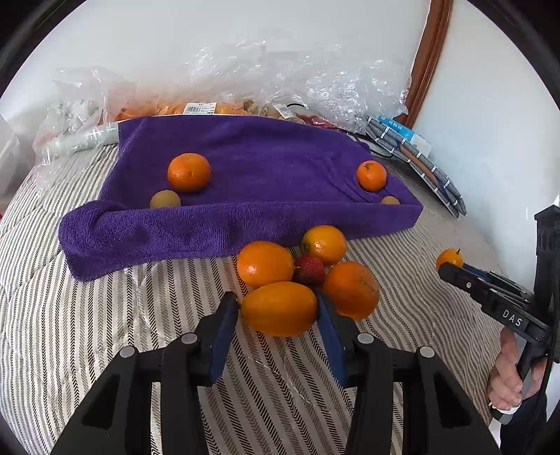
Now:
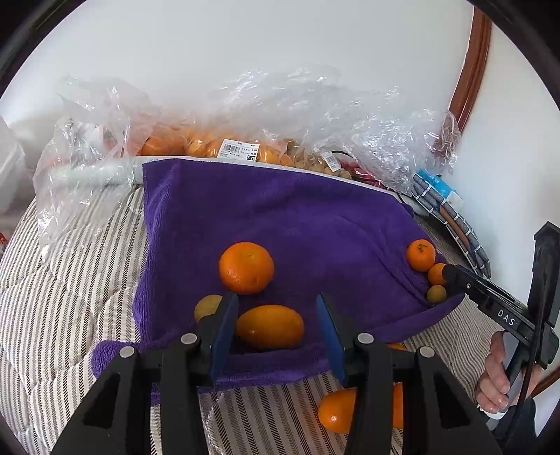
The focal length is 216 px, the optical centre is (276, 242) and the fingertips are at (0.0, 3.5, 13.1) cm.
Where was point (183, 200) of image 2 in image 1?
[149, 142]
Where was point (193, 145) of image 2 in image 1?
[161, 110]
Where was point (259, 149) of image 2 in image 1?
[216, 106]
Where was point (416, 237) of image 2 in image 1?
[365, 160]
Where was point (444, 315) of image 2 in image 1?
[403, 228]
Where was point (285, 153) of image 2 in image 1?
[240, 108]
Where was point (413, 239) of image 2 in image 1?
[361, 162]
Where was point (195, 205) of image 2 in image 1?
[157, 143]
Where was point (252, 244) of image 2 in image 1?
[194, 154]
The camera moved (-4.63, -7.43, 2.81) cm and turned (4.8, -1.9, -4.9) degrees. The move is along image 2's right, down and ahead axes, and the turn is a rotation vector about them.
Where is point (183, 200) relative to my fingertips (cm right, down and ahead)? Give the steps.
Same point in image 1: (149, 142)
Lens distortion: too large to triangulate
Depth ≈ 17.8 cm
Right of the camera ≈ -8.3 cm
Down from the camera ≈ -3.8 cm
Offset = (right, down, depth) − fingertips = (-8.3, -3.8, 17.8) − (0.0, 3.5, 13.1) = (-8.3, -7.3, 4.7) cm
Would closing now pinch that exact spot? no
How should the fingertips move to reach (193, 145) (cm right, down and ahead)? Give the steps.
Same point in image 1: (161, 110)
Lens distortion: too large to triangulate
Depth ≈ 28.2 cm
Right of the camera ≈ -12.5 cm
Down from the camera ≈ -14.6 cm
Offset = (right, down, depth) − fingertips = (-12.5, -14.6, 28.2) − (0.0, 3.5, 13.1) = (-12.5, -18.1, 15.1) cm
Would closing now pinch that exact spot? no
